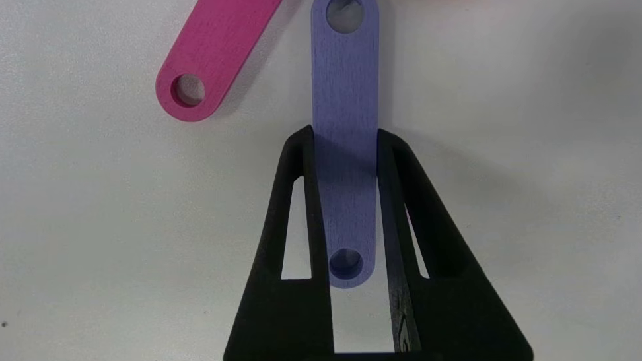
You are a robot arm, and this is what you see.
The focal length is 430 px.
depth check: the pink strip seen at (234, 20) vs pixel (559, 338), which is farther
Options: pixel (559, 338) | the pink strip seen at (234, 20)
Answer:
pixel (559, 338)
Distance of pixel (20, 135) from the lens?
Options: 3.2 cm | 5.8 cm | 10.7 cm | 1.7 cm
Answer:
10.7 cm
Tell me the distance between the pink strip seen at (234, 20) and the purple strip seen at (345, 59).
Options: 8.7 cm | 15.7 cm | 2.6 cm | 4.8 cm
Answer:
2.6 cm
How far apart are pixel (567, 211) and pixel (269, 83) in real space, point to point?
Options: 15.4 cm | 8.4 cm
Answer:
8.4 cm
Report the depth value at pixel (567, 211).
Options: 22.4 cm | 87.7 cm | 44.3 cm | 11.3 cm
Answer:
11.3 cm
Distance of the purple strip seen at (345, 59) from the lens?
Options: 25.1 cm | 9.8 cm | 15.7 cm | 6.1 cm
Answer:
9.8 cm
